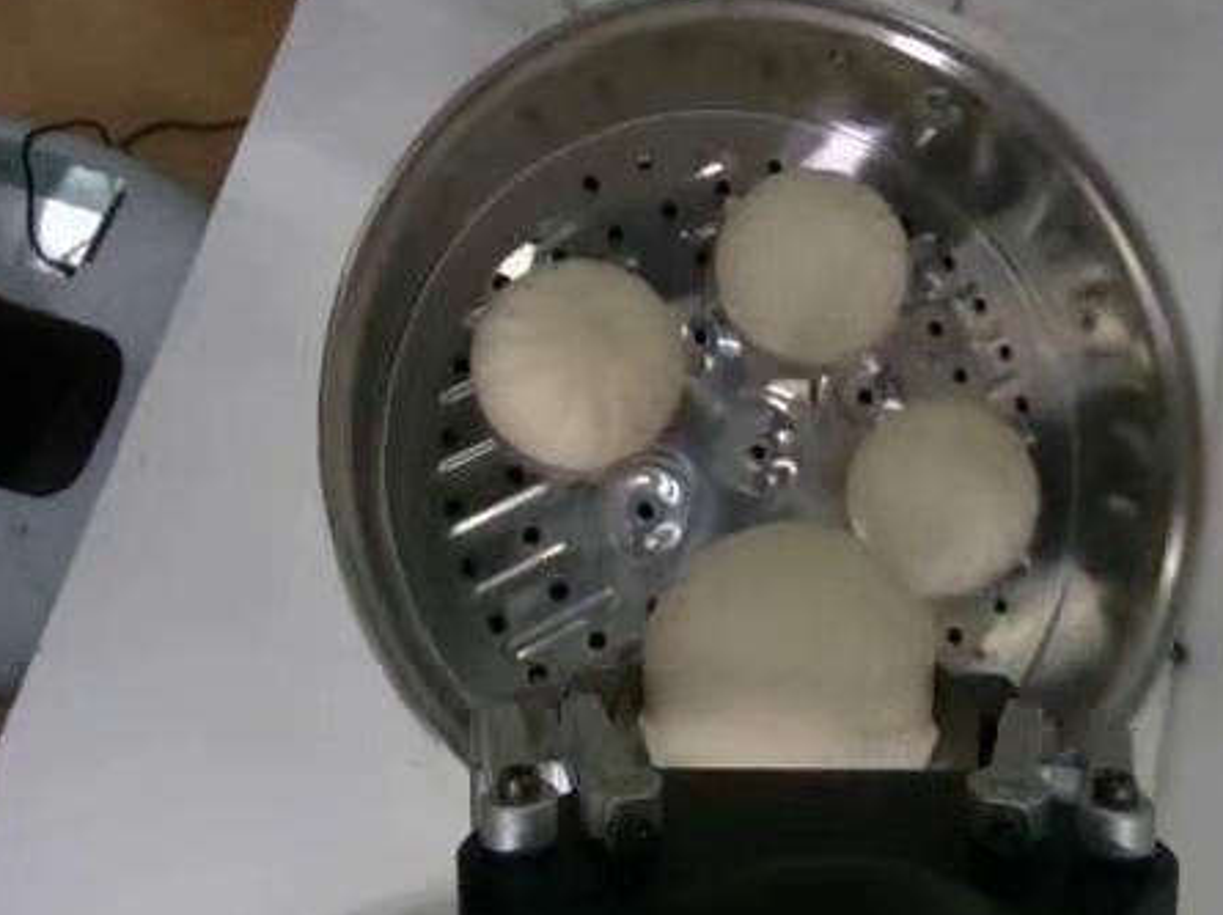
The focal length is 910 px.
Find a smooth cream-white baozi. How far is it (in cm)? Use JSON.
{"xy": [578, 355], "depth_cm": 30.9}
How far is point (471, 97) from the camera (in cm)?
28.2
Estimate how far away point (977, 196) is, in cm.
36.7
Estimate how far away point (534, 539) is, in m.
0.334
